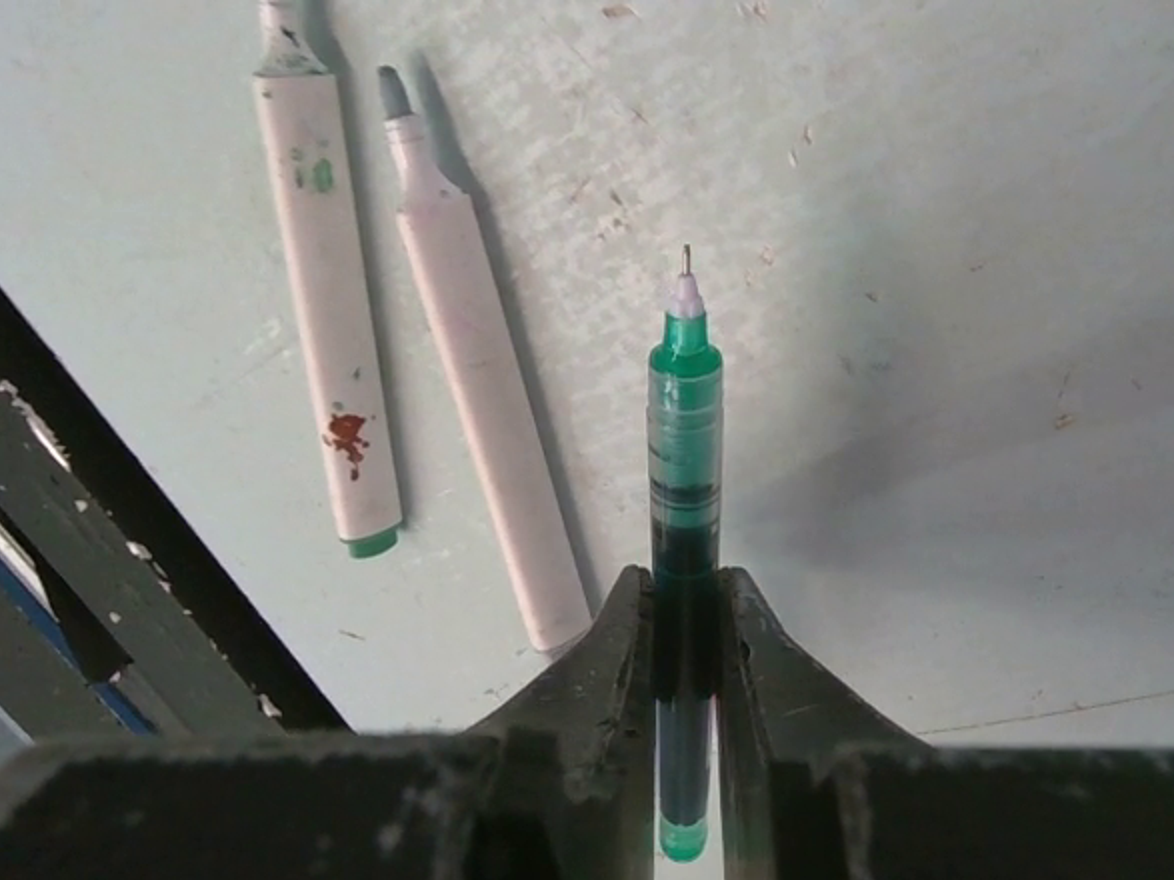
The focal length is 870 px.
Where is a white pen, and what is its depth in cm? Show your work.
Location: (299, 101)
Endpoints: (291, 283), (362, 270)
Size in pixels = √((362 - 291)² + (283 - 270)²) = 72 px
Actual size ≈ 1.2 cm
Distance = focal length · actual size / size in pixels = 870 · 1.2 / 72 = 14.5 cm
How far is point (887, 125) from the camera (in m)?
0.12
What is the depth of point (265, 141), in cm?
13.7
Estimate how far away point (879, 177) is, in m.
0.12
